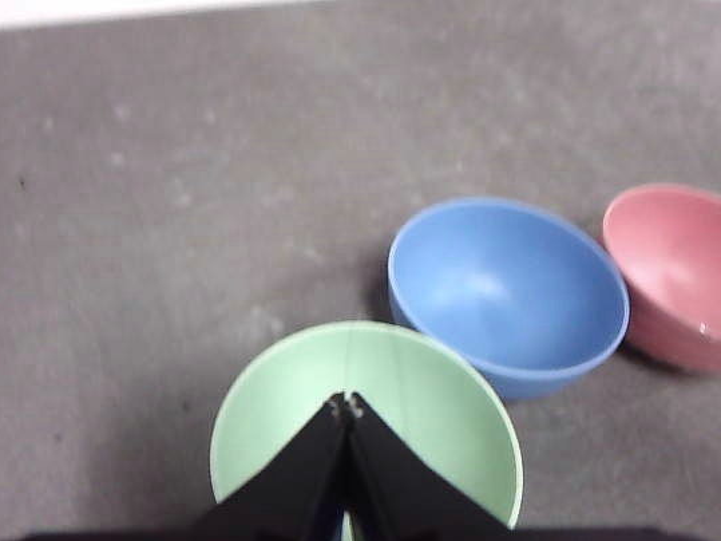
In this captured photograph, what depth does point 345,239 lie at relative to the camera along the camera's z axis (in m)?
0.495

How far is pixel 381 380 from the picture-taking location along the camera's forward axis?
352 mm

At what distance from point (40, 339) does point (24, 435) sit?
71mm

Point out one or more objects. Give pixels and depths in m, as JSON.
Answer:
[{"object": "green bowl", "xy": [423, 403], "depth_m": 0.343}]

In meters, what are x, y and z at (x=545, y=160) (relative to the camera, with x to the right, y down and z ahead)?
(0.178, -0.106, 0.597)

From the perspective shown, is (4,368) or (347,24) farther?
(347,24)

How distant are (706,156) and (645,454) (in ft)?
1.224

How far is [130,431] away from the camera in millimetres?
364

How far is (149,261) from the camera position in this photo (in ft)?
1.497

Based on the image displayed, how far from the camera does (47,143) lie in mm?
539

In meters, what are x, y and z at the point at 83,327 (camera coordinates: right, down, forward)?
(-0.189, 0.039, 0.410)

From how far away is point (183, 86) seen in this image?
2.045 feet

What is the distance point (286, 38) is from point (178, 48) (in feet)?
0.407

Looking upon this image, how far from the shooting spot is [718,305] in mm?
465

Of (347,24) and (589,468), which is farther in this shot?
(347,24)

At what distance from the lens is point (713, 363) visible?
0.391 metres

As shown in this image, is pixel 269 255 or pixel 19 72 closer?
pixel 269 255

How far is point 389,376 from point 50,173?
13.93 inches
